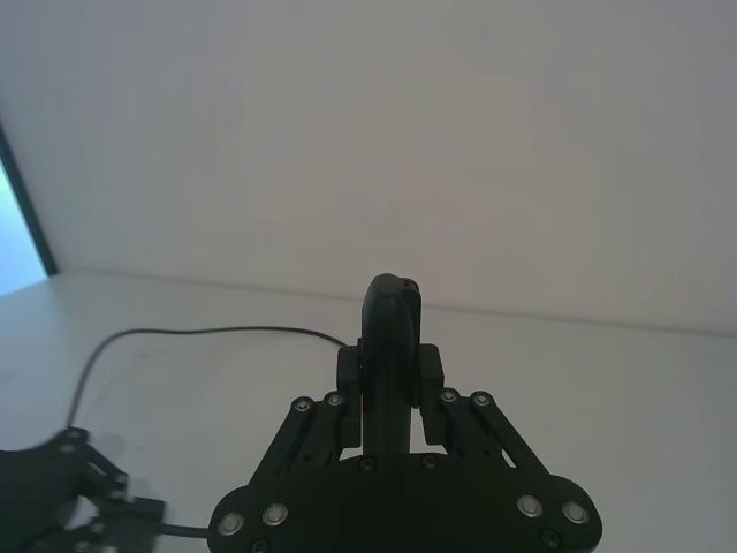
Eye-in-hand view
In the actual world, the point at <507, 50> is how far from the point at <689, 422>? -> 15.9 inches.
Which is the more faraway one, the point at <31, 255> or the point at <470, 442>? -> The point at <31, 255>.
What distance separates the point at <507, 50> from the camera? -> 18.7 inches.
Estimate how far from the lens the point at <711, 244> is. -> 19.4 inches.
The point at <689, 422> — depth? -> 15.7 inches.
What's the camera depth reading for the point at <25, 218>? -> 32.7 inches.
How far does the camera sit from the point at <366, 142>? -> 22.4 inches.
